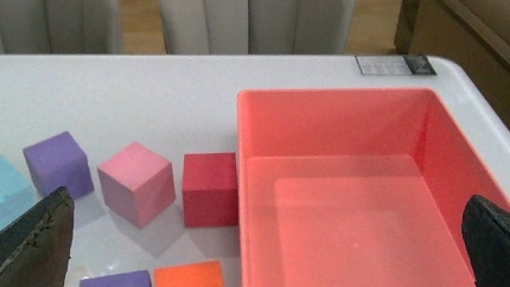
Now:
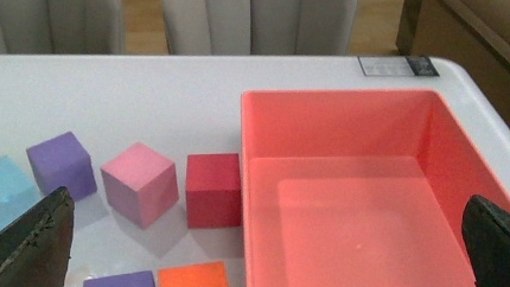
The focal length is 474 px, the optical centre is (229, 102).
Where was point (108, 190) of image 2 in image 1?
[105, 189]
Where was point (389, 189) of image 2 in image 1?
[386, 187]
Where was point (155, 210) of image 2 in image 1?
[152, 210]
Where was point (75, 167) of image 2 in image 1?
[71, 167]
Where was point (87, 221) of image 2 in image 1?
[84, 220]
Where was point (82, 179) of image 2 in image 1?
[79, 179]
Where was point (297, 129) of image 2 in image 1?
[294, 128]
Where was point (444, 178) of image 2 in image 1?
[441, 177]
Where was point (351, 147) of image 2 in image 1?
[348, 146]
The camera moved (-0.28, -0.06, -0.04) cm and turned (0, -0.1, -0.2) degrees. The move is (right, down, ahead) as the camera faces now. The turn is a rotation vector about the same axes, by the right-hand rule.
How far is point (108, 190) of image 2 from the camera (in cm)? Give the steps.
Match in image 1: (105, 189)
Lens distortion: small
Without the rotation = (105, 189) rotated by (0, 0.1, 0.2) degrees = (106, 189)
Parallax in x = 106 - 108 = -2 px, too small to triangulate
Estimated depth ≈ 55.2 cm
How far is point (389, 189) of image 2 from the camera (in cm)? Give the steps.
Match in image 1: (386, 187)
Lens distortion: small
Without the rotation = (386, 187) rotated by (0, 0.1, 0.2) degrees = (387, 188)
Parallax in x = 387 - 389 = -2 px, too small to triangulate
Estimated depth ≈ 58.4 cm
